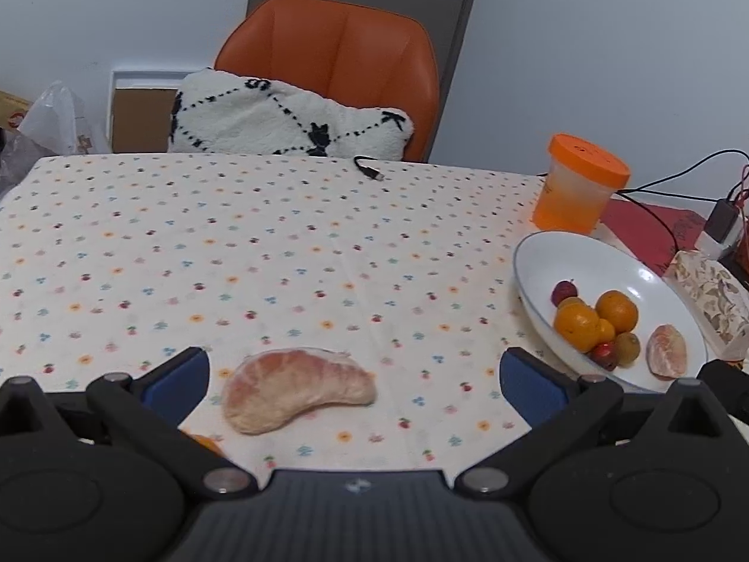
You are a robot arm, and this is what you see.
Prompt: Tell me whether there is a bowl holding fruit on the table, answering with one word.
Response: Yes

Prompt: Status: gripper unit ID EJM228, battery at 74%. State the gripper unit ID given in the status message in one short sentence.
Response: The gripper unit ID is EJM228.

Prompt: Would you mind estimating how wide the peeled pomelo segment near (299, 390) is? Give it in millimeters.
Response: 37 millimetres.

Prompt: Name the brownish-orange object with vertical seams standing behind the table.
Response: It is a chair with a padded backrest.

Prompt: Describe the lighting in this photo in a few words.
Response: Fairly even, slightly dim indoor lighting.

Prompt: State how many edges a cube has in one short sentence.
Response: A cube has 12 edges.

